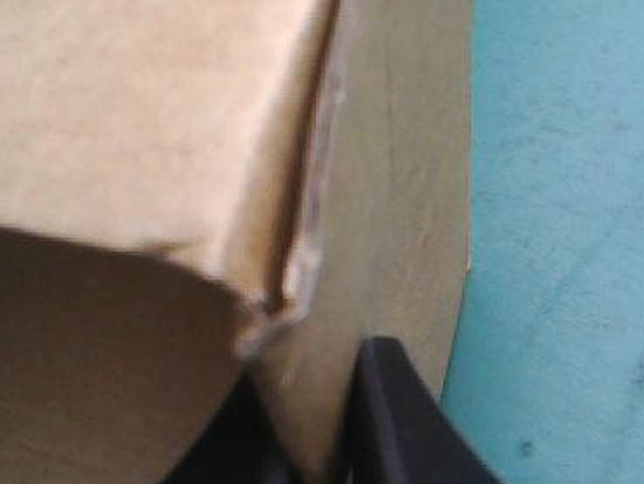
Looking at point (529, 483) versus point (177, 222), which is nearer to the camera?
point (177, 222)

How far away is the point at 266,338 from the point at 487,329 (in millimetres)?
186

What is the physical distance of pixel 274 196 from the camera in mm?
75

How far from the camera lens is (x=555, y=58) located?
0.906ft

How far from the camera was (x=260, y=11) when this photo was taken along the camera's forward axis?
78 mm

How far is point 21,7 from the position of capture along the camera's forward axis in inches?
3.29

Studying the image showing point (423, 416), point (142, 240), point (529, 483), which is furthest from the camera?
point (529, 483)

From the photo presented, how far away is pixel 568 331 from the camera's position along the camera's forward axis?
24.8cm

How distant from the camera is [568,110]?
26.9cm

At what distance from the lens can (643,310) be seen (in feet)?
0.805

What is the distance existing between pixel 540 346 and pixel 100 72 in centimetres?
19.4

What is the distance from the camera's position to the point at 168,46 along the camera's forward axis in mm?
78

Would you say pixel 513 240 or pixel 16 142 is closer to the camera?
pixel 16 142

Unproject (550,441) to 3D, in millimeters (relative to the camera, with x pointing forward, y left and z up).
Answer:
(240, -62, -54)

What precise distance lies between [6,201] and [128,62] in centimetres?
1.7

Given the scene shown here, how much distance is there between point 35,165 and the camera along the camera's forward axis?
75mm

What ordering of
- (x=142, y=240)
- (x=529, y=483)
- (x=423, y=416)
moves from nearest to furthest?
(x=142, y=240) < (x=423, y=416) < (x=529, y=483)

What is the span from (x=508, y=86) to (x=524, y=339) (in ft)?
0.271

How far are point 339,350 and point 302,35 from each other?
3.9 cm

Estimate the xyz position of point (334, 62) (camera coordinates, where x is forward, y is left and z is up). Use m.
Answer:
(0.081, -0.001, 0.017)

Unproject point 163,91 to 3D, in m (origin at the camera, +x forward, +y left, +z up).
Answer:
(0.076, 0.014, 0.013)

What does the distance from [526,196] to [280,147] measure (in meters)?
0.200
